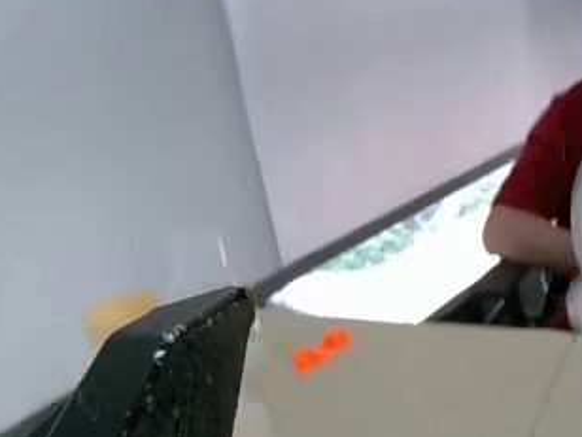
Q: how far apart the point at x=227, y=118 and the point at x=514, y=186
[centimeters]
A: 44.0 centimeters
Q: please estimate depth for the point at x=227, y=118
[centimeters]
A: 98.1 centimeters
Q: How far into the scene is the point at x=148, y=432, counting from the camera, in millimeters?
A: 70 millimeters
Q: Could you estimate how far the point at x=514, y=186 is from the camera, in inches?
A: 43.3 inches
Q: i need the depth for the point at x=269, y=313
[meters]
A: 0.764 meters
